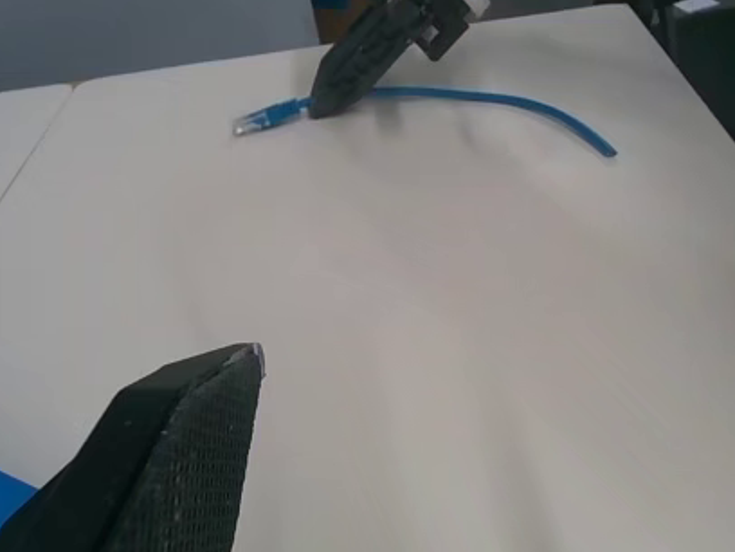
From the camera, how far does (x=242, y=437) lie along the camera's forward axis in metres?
0.10

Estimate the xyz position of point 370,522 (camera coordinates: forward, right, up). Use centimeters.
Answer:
(22.7, 0.1, -7.9)

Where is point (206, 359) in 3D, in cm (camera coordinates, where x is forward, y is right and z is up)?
(9.6, -2.1, -1.1)

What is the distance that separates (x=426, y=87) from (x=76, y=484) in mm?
402

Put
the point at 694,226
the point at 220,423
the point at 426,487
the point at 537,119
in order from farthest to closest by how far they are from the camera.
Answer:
the point at 537,119
the point at 694,226
the point at 426,487
the point at 220,423

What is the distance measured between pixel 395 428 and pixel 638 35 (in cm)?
33.3

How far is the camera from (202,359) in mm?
96

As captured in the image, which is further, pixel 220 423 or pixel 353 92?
pixel 353 92

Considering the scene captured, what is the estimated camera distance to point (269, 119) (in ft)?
1.46

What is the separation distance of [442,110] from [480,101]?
0.02m

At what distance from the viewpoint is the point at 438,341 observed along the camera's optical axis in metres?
0.28

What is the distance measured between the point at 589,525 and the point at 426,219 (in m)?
0.18

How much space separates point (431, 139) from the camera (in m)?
0.40

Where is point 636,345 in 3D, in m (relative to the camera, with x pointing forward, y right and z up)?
(0.257, 0.101, -0.026)

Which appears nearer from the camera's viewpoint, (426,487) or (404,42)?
(426,487)

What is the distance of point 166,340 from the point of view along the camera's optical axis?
0.32 meters

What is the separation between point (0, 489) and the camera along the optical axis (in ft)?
0.61

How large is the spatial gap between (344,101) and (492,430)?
250mm

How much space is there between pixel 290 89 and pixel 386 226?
7.05 inches

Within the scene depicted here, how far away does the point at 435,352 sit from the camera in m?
0.28

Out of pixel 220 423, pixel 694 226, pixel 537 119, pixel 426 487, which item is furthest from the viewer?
pixel 537 119

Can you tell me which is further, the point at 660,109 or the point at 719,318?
the point at 660,109

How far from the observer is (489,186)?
13.97 inches
